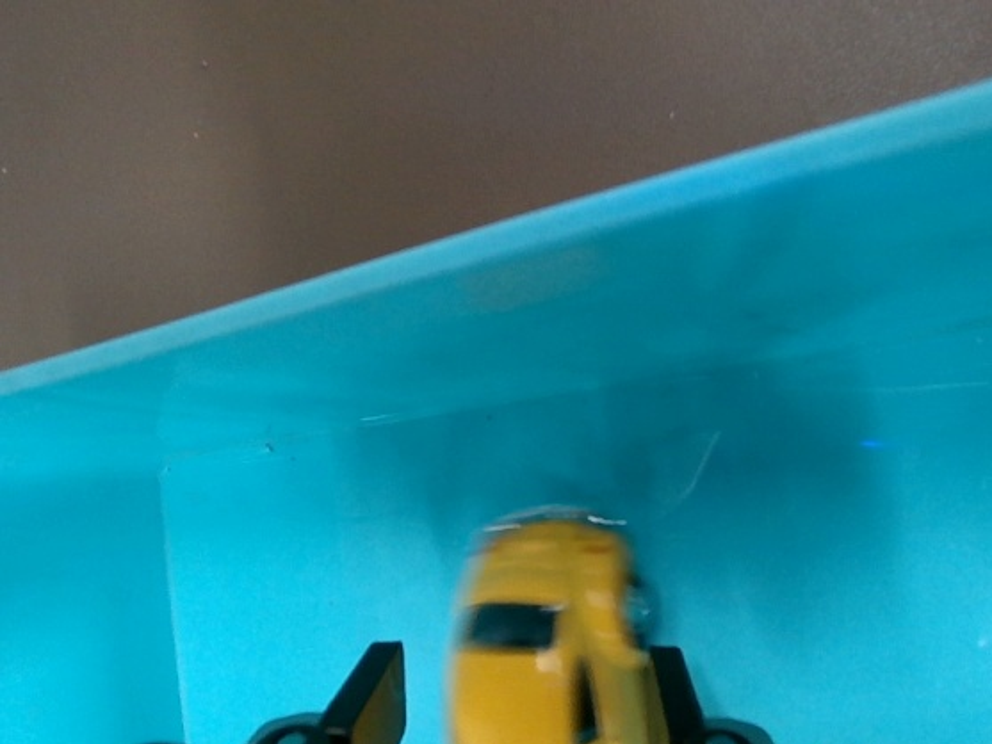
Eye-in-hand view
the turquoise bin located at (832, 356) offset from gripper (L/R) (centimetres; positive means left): -7
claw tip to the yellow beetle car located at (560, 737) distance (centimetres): 3
